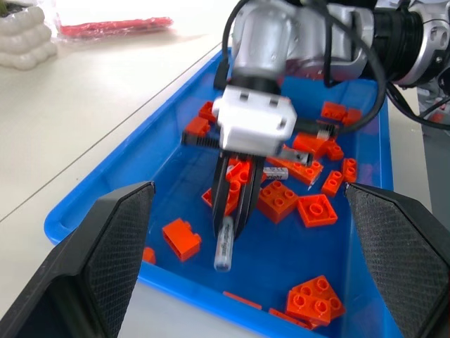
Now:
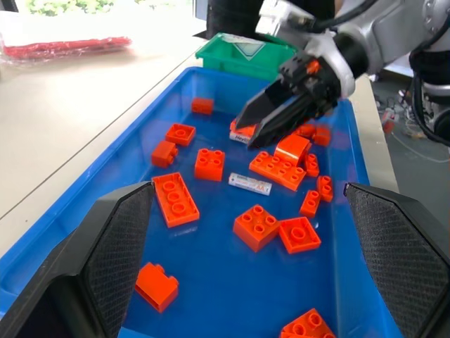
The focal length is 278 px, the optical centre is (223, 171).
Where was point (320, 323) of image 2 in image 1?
[327, 288]
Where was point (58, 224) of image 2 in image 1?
[104, 179]
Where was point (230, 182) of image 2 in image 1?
hidden
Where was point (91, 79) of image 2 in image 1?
[135, 58]
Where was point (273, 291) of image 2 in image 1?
[286, 257]
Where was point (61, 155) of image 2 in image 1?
[106, 125]
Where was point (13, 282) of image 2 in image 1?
[68, 221]
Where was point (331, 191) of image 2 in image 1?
[355, 173]
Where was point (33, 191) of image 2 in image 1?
[83, 154]
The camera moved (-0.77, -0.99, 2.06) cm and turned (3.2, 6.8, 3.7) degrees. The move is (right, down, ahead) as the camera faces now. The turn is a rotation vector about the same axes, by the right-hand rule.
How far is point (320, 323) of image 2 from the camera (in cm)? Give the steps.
In image 1: (327, 288)
Lens distortion: small
Without the rotation = (327, 288) rotated by (-3.2, -6.8, -3.7) degrees = (300, 296)
Shift in y = 296 - 323 = -27 px
Pixels from centre = 296 - 171 = 125 px
Depth = (focal length * move down - pixels from centre * move ahead) / shift = (278 * (-0.99) - 125 * 2.06) / (-27) = (-275.22 - 257.5) / (-27) = -532.72 / (-27) = 19.7 cm
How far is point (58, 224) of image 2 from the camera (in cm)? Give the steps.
In image 1: (104, 179)
Lens distortion: small
Without the rotation = (104, 179) rotated by (-3.2, -6.8, -3.7) degrees = (63, 205)
Shift in y = 205 - 224 = -19 px
Pixels from centre = 205 - 171 = 34 px
Depth = (focal length * move down - pixels from centre * move ahead) / shift = (278 * (-0.99) - 34 * 2.06) / (-19) = (-275.22 - 70.04) / (-19) = -345.26 / (-19) = 18.2 cm
